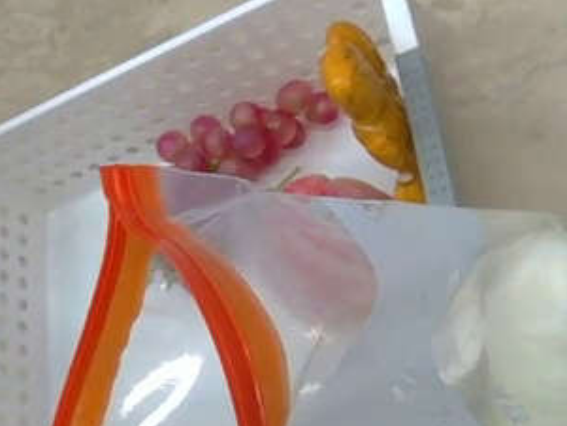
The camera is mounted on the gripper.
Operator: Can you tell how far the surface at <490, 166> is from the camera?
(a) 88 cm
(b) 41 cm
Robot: (b) 41 cm
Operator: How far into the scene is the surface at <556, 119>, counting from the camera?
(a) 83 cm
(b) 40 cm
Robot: (b) 40 cm
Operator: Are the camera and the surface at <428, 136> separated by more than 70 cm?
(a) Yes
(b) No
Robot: (b) No
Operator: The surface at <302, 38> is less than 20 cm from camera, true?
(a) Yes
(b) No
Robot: (b) No
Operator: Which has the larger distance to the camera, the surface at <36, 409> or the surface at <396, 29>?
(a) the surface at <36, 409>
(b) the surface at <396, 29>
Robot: (a) the surface at <36, 409>
